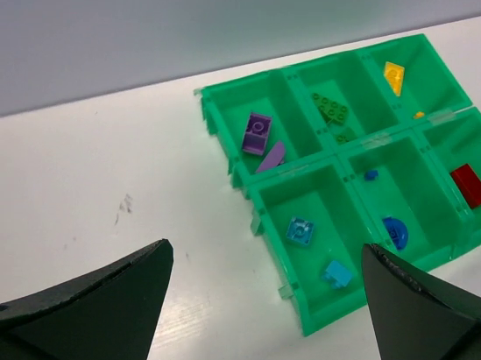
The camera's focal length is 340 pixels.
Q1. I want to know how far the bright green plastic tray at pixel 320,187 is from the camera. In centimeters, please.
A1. 47.4 cm

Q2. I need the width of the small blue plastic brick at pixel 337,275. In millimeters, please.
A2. 32 mm

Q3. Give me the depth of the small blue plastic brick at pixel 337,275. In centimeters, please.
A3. 42.0 cm

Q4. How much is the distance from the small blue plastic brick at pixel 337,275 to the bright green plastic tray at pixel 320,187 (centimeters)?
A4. 12.5 cm

